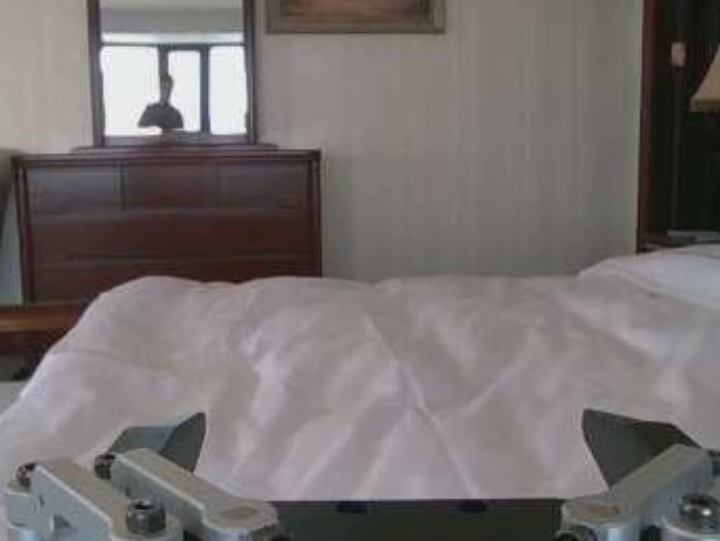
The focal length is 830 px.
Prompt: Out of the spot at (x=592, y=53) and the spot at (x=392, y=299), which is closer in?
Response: the spot at (x=392, y=299)

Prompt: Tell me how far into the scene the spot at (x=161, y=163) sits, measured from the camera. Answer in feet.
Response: 10.4 ft

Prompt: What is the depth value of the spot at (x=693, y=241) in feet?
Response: 8.4 ft

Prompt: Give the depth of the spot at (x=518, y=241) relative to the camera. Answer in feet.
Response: 12.9 ft

